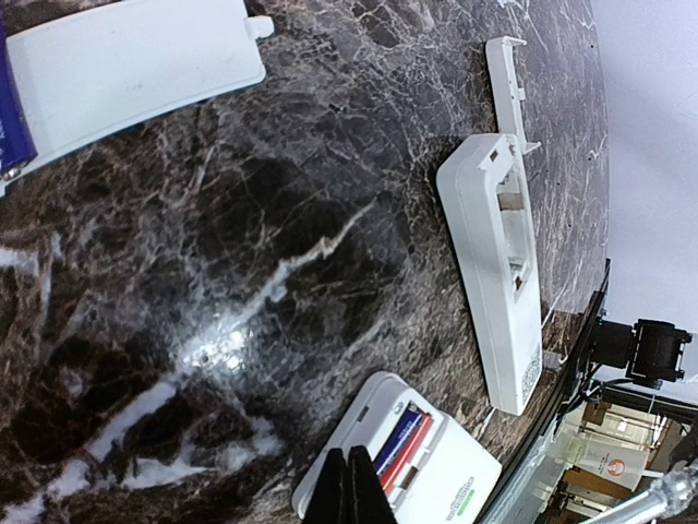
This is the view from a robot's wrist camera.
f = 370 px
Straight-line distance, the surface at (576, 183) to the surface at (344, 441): 12.0 in.
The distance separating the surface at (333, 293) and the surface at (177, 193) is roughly 1.9 in.
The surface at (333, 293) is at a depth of 3.8 in.
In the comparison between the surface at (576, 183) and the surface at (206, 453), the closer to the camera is the surface at (206, 453).
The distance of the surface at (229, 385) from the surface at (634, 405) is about 33.3 in.
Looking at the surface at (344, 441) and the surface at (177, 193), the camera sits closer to the surface at (177, 193).
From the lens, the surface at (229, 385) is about 3.1 in away.
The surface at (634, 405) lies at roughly 22.4 in from the camera.
